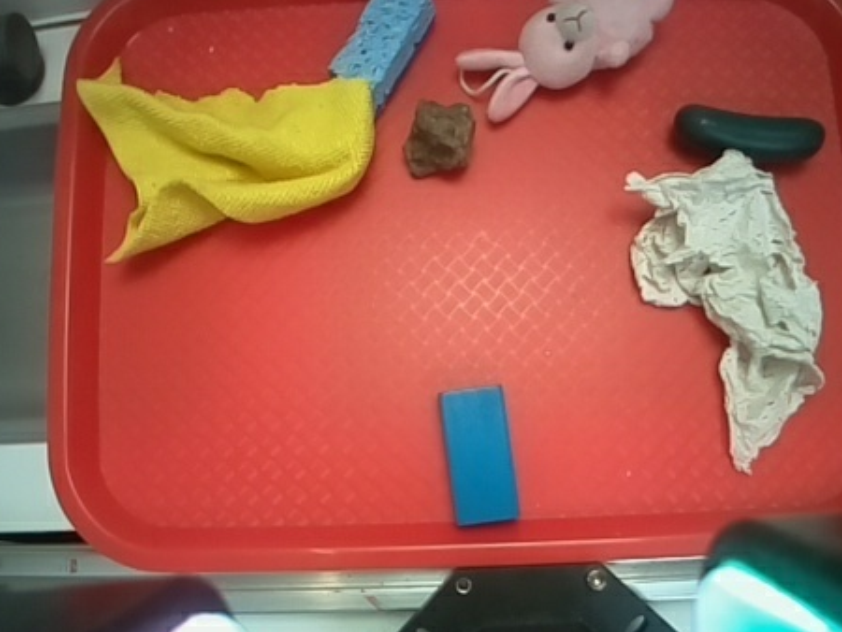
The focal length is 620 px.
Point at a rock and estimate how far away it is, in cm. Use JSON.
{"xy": [440, 139], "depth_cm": 27.9}
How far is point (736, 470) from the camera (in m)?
0.282
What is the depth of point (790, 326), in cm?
26.2
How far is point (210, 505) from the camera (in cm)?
27.8
